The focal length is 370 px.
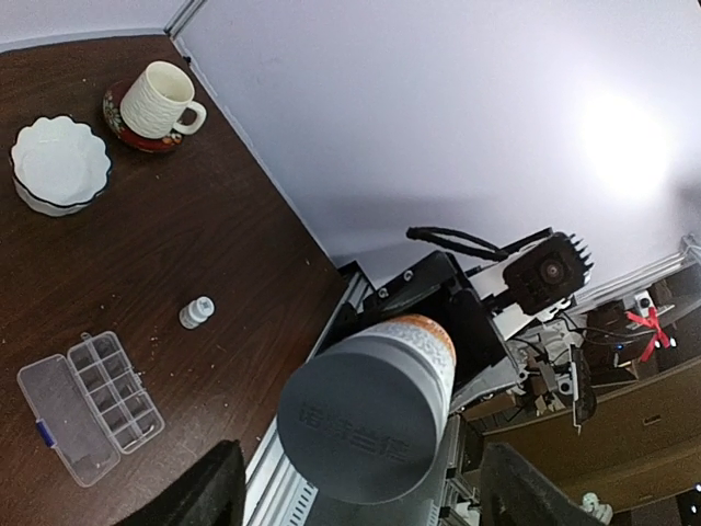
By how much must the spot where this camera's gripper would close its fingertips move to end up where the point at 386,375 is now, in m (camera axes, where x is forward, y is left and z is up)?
(0.006, -0.006, 0.025)

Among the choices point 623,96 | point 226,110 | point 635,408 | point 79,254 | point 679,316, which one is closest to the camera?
point 79,254

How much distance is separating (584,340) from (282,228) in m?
0.671

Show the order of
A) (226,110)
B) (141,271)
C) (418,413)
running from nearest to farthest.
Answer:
(418,413), (141,271), (226,110)

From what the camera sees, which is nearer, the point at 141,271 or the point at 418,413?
the point at 418,413

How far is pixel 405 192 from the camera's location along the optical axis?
0.737 meters

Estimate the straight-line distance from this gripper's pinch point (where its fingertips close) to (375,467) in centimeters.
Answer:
0.9

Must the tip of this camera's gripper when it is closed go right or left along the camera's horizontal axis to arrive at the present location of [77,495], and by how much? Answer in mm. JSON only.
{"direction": "left", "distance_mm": 287}

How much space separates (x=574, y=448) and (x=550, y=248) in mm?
3043

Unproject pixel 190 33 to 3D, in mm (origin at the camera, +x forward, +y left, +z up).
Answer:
(665, 392, 555)

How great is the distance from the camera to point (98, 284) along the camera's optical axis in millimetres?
367

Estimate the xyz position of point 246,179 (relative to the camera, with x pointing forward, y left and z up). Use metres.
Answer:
(0.669, 0.217, 0.182)

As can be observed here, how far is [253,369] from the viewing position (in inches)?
20.29

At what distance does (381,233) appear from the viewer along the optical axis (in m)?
0.801

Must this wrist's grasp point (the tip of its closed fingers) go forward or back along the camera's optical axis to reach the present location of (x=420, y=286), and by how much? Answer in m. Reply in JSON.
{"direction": "forward", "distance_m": 0.111}

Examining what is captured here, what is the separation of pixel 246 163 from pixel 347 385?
0.673m

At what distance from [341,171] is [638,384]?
9.747ft

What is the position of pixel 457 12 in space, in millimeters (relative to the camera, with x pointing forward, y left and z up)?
(531, -174, 467)

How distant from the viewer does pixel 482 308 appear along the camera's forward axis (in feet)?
0.744

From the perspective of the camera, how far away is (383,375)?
99 millimetres

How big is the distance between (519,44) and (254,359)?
69.4cm

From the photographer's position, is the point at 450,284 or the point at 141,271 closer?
the point at 450,284

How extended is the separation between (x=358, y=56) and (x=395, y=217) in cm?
34.0

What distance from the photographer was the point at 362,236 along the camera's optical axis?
2.676ft

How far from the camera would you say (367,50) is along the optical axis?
0.610 metres

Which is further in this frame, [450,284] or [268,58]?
[268,58]

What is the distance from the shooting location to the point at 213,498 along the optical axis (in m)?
0.070
